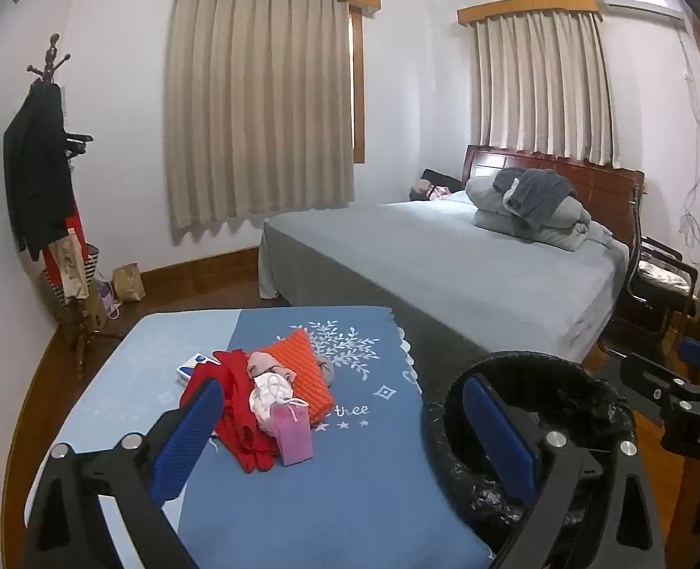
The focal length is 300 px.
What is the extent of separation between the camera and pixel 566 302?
0.751m

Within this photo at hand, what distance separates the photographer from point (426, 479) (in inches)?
10.86

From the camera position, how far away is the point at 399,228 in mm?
1513

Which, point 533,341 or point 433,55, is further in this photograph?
point 433,55

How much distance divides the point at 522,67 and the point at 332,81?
67.28 inches

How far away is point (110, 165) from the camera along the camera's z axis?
1.447 metres

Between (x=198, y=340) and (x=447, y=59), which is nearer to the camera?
(x=198, y=340)

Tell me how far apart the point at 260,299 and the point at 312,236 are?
68.7 cm

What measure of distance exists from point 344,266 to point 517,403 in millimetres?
788

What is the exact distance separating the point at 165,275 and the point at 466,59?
3.450 meters

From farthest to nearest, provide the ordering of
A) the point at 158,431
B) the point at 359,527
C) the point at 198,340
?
the point at 198,340 → the point at 359,527 → the point at 158,431

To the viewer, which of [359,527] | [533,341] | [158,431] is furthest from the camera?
[533,341]

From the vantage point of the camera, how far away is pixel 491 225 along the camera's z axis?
1.605 meters

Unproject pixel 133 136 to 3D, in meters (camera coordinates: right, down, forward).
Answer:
(-1.494, -1.048, 1.470)

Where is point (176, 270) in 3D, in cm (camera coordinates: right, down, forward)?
(-130.5, -11.3, 197.4)

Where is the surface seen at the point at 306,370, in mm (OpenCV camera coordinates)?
(-57, 113, 377)

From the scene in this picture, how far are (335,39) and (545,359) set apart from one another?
2702 millimetres

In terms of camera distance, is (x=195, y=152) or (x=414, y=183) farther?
(x=414, y=183)

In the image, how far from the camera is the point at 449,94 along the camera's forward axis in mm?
2590

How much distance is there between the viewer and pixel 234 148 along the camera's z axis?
6.150ft

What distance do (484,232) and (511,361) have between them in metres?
1.280

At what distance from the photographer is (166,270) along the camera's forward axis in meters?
1.932

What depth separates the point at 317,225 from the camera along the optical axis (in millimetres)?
1538
